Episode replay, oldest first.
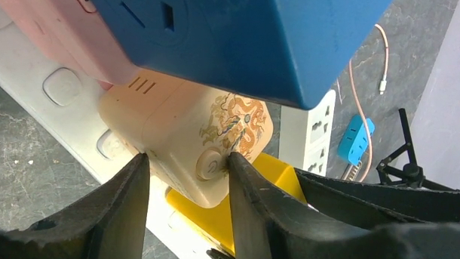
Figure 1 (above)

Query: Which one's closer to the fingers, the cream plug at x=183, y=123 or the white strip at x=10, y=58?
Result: the cream plug
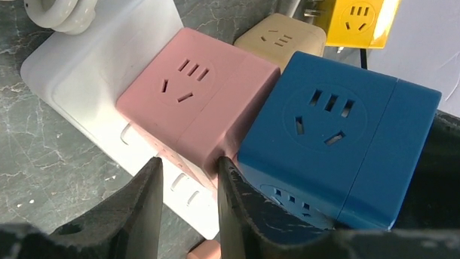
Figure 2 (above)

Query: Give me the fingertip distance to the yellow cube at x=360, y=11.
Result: 9.9 inches
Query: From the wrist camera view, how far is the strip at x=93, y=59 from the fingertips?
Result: 2.4 inches
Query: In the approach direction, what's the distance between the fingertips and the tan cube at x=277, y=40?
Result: 5.2 inches
